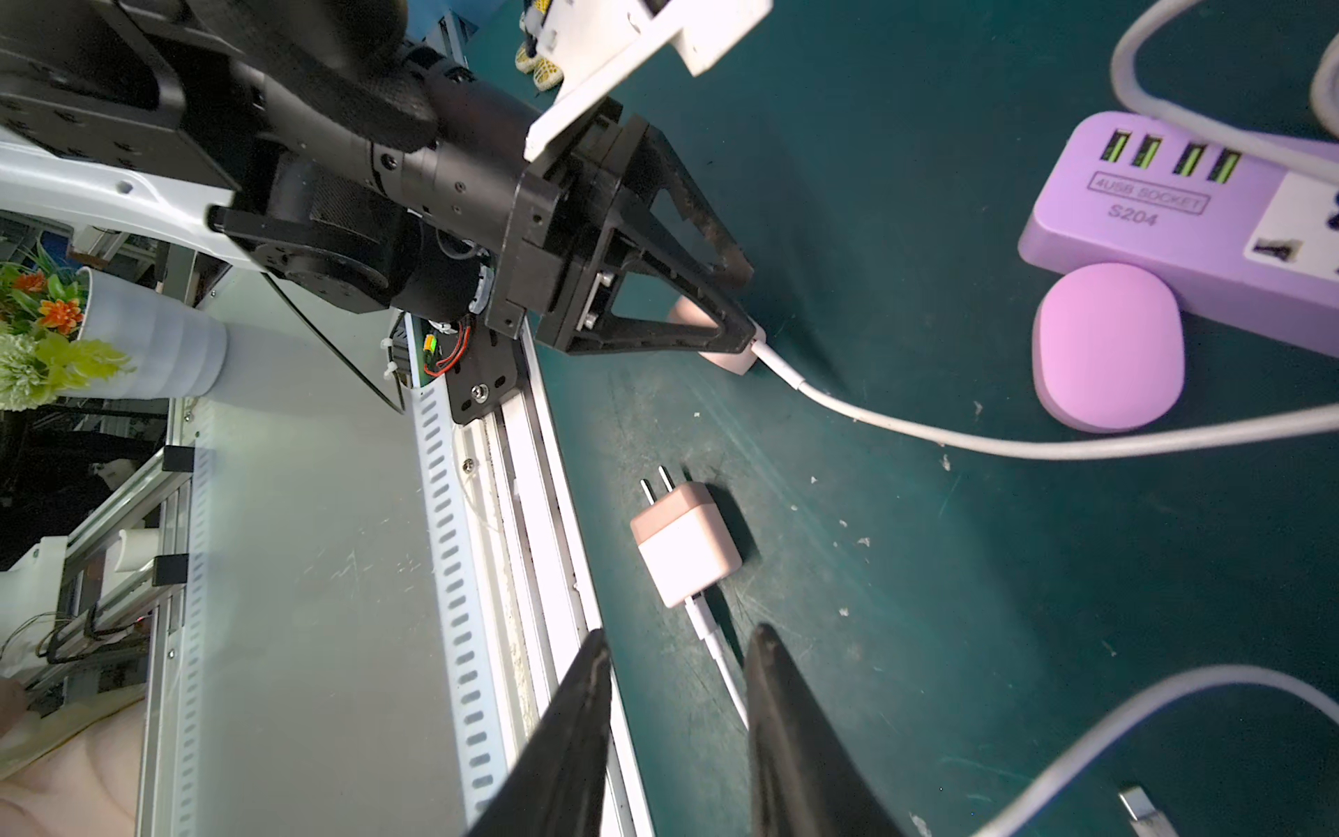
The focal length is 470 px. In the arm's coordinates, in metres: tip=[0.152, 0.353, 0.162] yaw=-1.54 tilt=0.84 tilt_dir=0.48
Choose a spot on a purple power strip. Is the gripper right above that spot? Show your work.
Purple power strip: at (1160, 217)
Where the gripper would land: (812, 585)
Gap right in the picture ~ 0.140 m
Gap up in the picture ~ 0.127 m
Picture right, in the arm's axes = (cos(yaw), sin(yaw)) = (cos(-1.54), sin(-1.54)) = (0.031, -1.000)
Picture up, in the arm's axes = (-sin(yaw), cos(yaw)) = (1.000, 0.031)
Move = gap right * picture right + gap up * picture up = 0.140 * (0.031, -1.000) + 0.127 * (1.000, 0.031) = (0.131, -0.136) m
New position = tip + move = (0.152, 0.353) + (0.131, -0.136) = (0.283, 0.217) m
Length of the move = sqrt(0.131**2 + (-0.136)**2) = 0.189 m
Lined up (within 0.02 m)? 0.189 >= 0.02, so no
